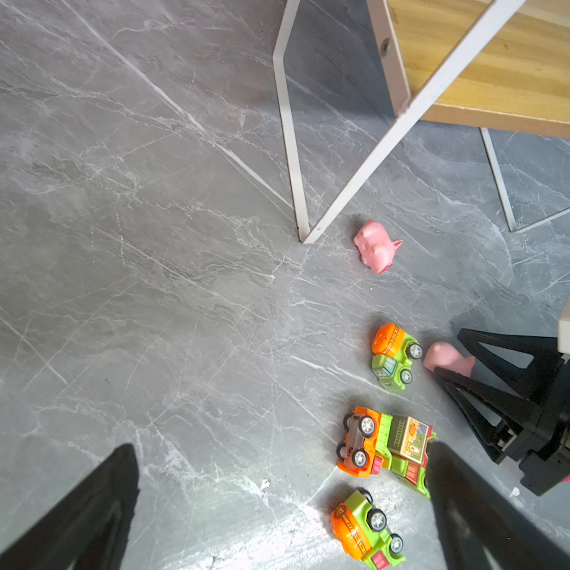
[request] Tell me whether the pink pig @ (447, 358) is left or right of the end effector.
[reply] right
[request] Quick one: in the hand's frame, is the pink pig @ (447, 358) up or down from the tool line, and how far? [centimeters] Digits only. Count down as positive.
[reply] 10.7
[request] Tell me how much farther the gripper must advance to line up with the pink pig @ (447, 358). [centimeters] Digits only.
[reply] 17.2
